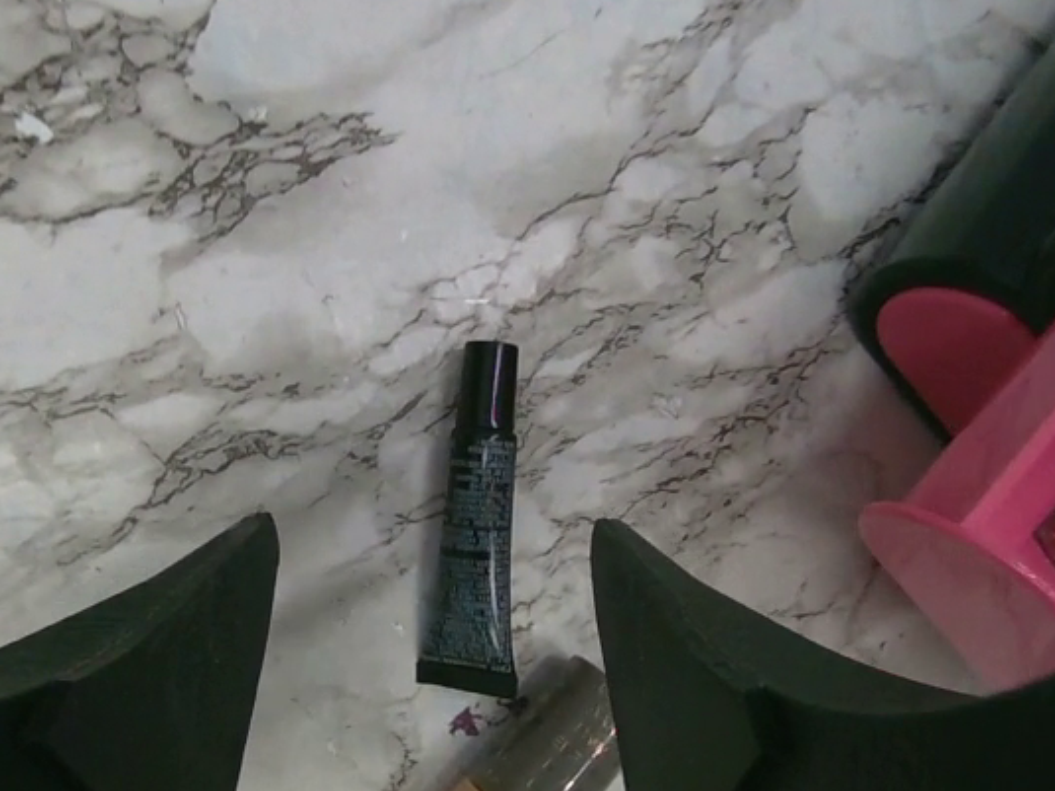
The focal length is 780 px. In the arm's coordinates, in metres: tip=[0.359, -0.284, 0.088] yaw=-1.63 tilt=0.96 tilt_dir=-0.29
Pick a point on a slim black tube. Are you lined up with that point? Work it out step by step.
Slim black tube: at (468, 646)
Going straight down, the gripper lands at: (362, 517)
Gap right in the image ≈ 0.028 m
Gap up in the image ≈ -0.035 m
Image right, in the arm's axes = (cos(yaw), sin(yaw)) = (cos(-1.63), sin(-1.63)) = (-0.059, -0.998)
Image up, in the arm's axes = (-sin(yaw), cos(yaw)) = (0.998, -0.059)
Move = gap right × image right + gap up × image up = 0.028 × (-0.059, -0.998) + (-0.035) × (0.998, -0.059) = (-0.037, -0.026) m
Goal = tip + move = (0.359, -0.284) + (-0.037, -0.026) = (0.322, -0.310) m
Distance to move = √((-0.037)² + (-0.026)²) = 0.045 m
Lined up (within 0.02 m)? 0.045 ≥ 0.02, so no
